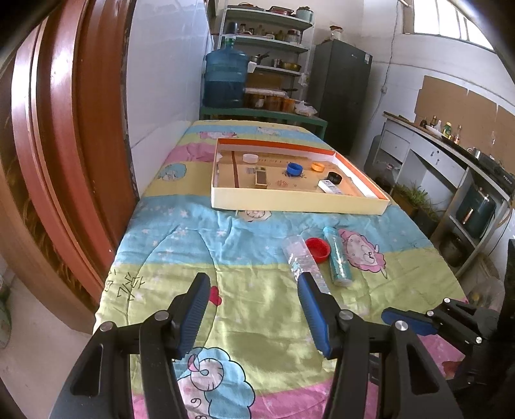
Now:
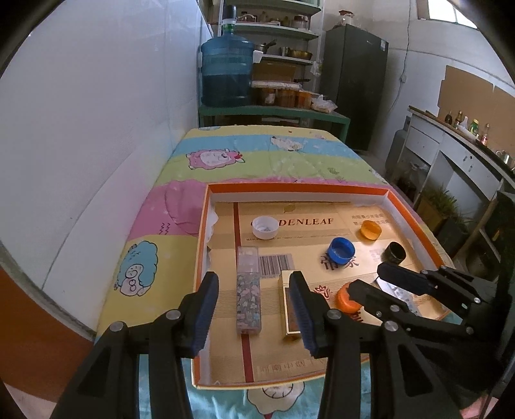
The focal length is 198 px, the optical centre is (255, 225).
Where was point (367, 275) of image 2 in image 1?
[312, 183]
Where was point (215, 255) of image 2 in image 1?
[221, 166]
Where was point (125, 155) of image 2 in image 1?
[167, 117]
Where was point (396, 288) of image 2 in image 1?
[329, 187]
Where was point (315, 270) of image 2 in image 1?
[279, 175]
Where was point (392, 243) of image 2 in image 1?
[331, 172]
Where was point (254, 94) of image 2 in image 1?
[246, 99]
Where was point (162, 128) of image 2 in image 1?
[182, 112]
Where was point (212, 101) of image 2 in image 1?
[211, 103]
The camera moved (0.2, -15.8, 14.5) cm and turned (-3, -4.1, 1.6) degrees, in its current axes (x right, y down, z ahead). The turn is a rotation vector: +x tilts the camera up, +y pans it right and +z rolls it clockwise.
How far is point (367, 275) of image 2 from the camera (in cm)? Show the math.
In image 1: (312, 183)
Lens distortion: too large to triangulate
Estimated depth: about 19.3 cm
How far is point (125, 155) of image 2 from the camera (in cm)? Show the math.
In image 1: (167, 117)
Lens distortion: too large to triangulate
Estimated depth: about 21.5 cm
